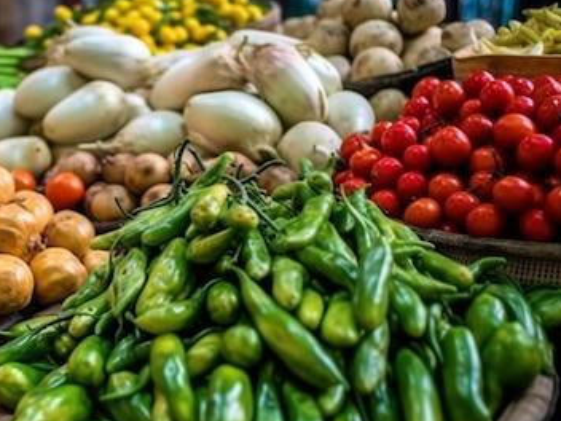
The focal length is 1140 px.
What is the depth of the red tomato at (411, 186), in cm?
103.6
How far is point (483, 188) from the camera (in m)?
0.988
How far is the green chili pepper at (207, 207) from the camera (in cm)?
83.3
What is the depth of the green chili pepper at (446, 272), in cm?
84.9
